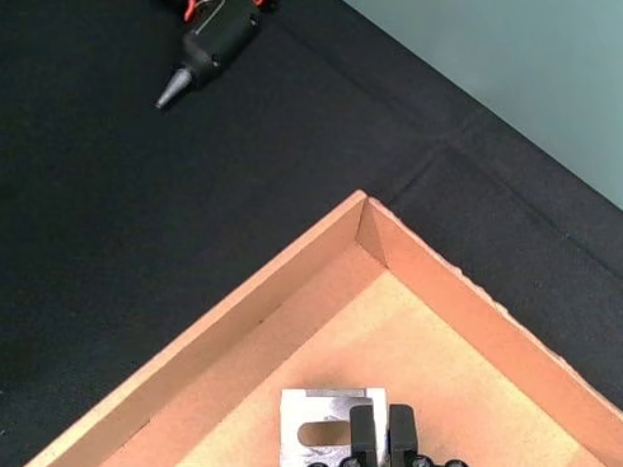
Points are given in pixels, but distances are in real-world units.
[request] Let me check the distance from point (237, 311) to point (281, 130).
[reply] That's roughly 13.0 centimeters.
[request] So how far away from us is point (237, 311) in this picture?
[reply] Depth: 20.7 centimeters.
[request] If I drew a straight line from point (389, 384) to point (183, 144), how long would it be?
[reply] Estimated: 17.2 centimeters.
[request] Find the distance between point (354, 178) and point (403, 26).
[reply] The distance is about 50.3 centimeters.
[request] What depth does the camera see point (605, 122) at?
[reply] Point (605, 122) sits about 55.3 centimeters away.
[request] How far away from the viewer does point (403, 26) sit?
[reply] The camera is 70.1 centimeters from point (403, 26).
